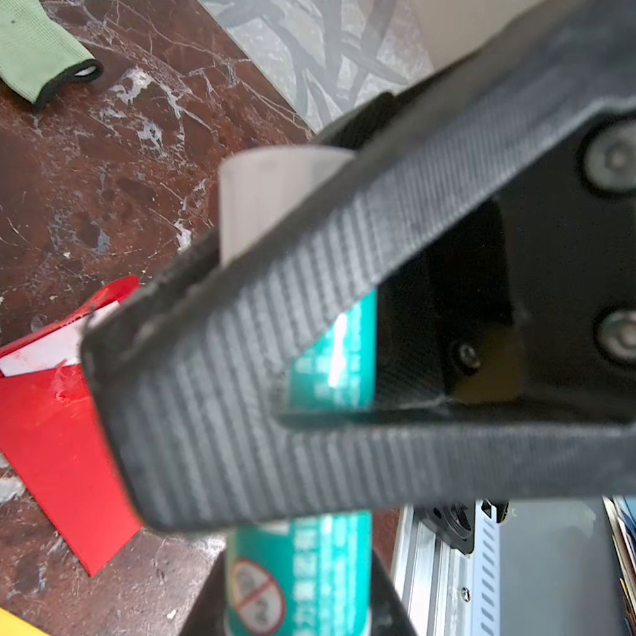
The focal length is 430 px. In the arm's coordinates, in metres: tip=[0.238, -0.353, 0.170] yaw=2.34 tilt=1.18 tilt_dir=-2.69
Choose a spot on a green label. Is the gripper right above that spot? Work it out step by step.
Green label: at (296, 564)
Spot straight below the gripper: (300, 570)
Gap right in the image ≈ -0.029 m
Gap up in the image ≈ -0.005 m
Image right, in the arm's axes = (cos(yaw), sin(yaw)) = (cos(2.34), sin(2.34)) = (-0.696, 0.718)
Image up, in the arm's axes = (-sin(yaw), cos(yaw)) = (-0.718, -0.696)
Move = gap right · image right + gap up · image up = -0.029 · (-0.696, 0.718) + (-0.005) · (-0.718, -0.696) = (0.024, -0.017) m
Target = tip + move = (0.238, -0.353) + (0.024, -0.017) = (0.262, -0.370) m
Distance to move = √(0.024² + (-0.017)²) = 0.029 m
Lined up (within 0.02 m)? 0.029 ≥ 0.02, so no
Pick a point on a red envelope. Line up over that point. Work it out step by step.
Red envelope: at (33, 408)
Spot straight below the gripper: (300, 570)
Gap right in the image ≈ -0.051 m
Gap up in the image ≈ 0.078 m
Image right, in the arm's axes = (cos(yaw), sin(yaw)) = (cos(2.34), sin(2.34)) = (-0.696, 0.718)
Image up, in the arm's axes = (-sin(yaw), cos(yaw)) = (-0.718, -0.696)
Move = gap right · image right + gap up · image up = -0.051 · (-0.696, 0.718) + 0.078 · (-0.718, -0.696) = (-0.021, -0.091) m
Target = tip + move = (0.238, -0.353) + (-0.021, -0.091) = (0.217, -0.444) m
Distance to move = √((-0.021)² + (-0.091)²) = 0.093 m
Lined up already (within 0.02 m)? 0.093 ≥ 0.02, so no
